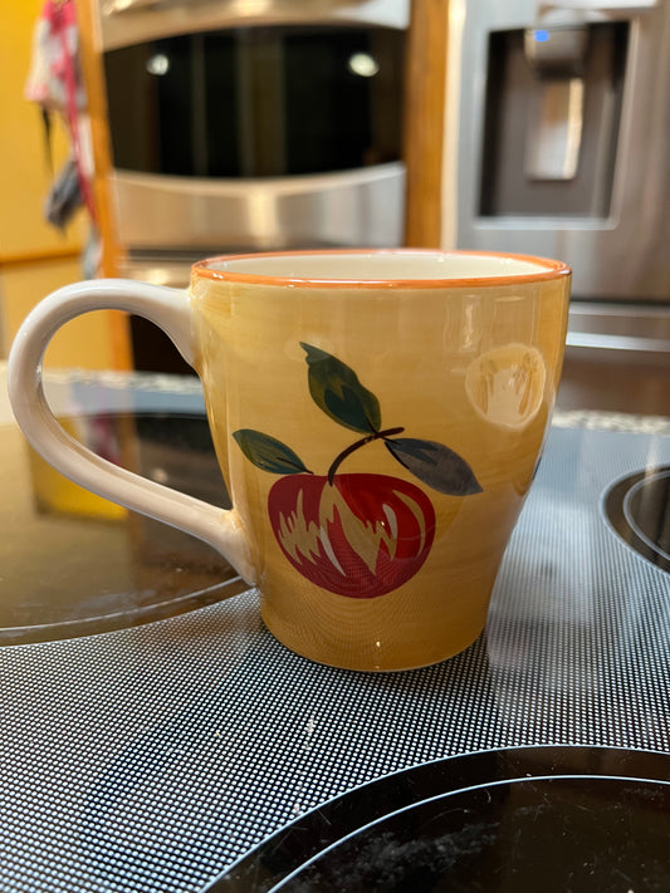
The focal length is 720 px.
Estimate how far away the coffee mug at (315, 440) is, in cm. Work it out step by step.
Edges: (7, 395), (556, 395)
True size ~ 20.1 cm
Size in pixels = 556 - 7 = 549 px
Distance from the camera = focal length * true size / size in pixels = 720 * 20.1 / 549 = 26.4 cm
